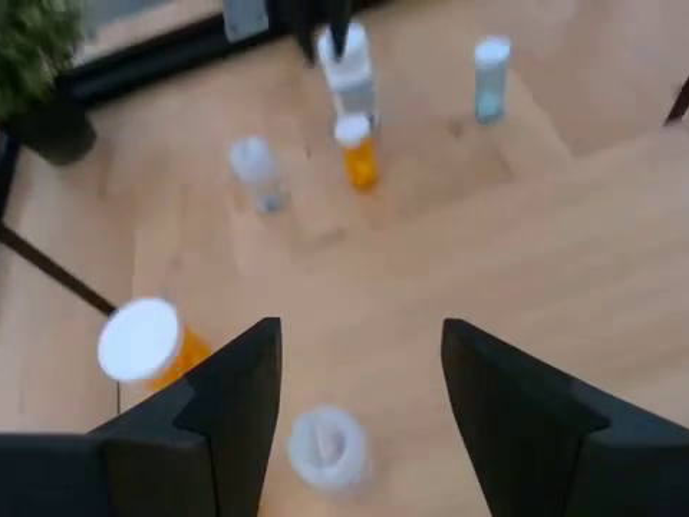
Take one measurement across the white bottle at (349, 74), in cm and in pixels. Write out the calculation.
Physical size ≈ 3.7 cm
Edge pixels: (326, 78), (371, 71)
Apparent size = √((371 − 326)² + (78 − 71)²) = 46 px
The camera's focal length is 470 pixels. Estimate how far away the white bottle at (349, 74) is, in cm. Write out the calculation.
Depth = focal length × physical size ÷ apparent size = 470 × 3.7 ÷ 46 = 37.8 cm
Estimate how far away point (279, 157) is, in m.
0.44
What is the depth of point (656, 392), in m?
0.23
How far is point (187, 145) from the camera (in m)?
0.48
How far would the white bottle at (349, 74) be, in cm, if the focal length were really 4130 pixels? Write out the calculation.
Depth = focal length × physical size ÷ apparent size = 4130 × 3.7 ÷ 46 = 332.2 cm
